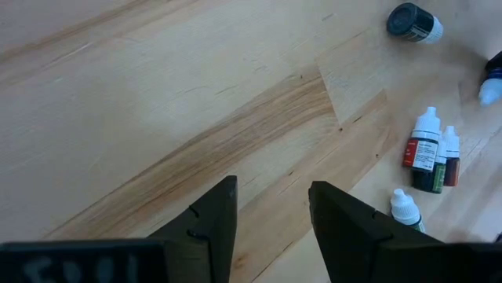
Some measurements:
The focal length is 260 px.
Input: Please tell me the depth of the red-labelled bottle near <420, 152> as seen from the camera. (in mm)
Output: 180 mm
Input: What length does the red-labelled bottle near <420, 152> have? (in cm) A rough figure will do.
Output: 5 cm
